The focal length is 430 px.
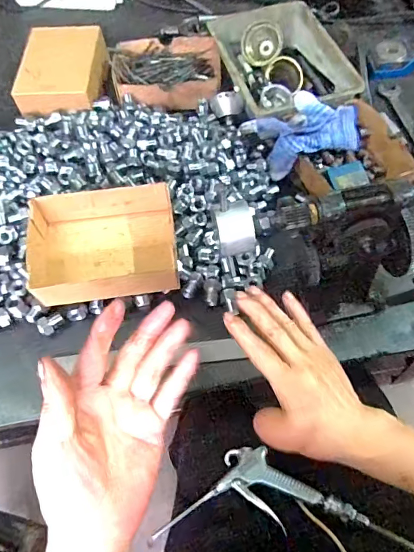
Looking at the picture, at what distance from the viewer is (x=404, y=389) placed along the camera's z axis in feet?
3.457

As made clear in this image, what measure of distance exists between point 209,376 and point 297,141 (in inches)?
13.90

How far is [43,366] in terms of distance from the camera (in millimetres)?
260

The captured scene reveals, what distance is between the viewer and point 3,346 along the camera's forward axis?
499 mm

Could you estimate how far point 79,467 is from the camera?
256mm

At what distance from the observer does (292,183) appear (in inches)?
24.37

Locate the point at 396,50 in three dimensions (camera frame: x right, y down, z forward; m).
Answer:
(0.322, -0.383, 0.737)

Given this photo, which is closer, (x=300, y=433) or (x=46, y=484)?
(x=46, y=484)

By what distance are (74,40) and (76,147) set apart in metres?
0.215

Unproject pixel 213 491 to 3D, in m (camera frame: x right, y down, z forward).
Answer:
(0.008, 0.270, 0.544)

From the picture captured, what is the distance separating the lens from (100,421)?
28.5 centimetres

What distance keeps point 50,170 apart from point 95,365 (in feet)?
1.350

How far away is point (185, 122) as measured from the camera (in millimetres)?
660

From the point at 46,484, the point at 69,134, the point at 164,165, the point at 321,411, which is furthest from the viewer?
the point at 69,134

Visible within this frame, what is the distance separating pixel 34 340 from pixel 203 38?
1.884ft

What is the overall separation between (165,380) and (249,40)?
64.7cm

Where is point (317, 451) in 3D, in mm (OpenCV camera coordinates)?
(88, 140, 345)

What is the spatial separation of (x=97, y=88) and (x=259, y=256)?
407 mm

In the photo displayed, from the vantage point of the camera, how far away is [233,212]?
56.4cm

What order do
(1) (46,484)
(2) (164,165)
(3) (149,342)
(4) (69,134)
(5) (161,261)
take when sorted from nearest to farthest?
(1) (46,484)
(3) (149,342)
(5) (161,261)
(2) (164,165)
(4) (69,134)

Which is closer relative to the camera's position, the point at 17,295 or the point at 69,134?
the point at 17,295

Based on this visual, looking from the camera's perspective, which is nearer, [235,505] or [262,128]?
[235,505]

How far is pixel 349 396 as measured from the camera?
364mm
